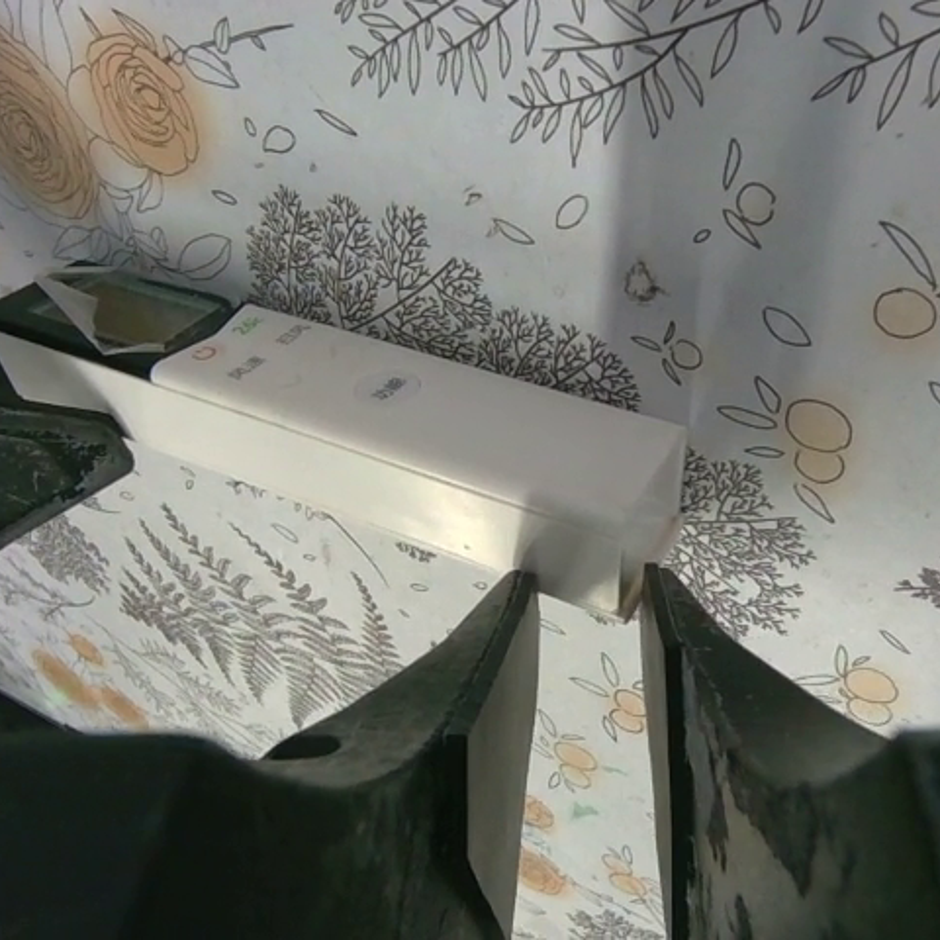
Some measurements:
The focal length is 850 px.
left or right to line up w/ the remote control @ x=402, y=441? left
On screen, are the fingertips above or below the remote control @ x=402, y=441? below
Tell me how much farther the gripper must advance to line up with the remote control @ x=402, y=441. 0.6 inches
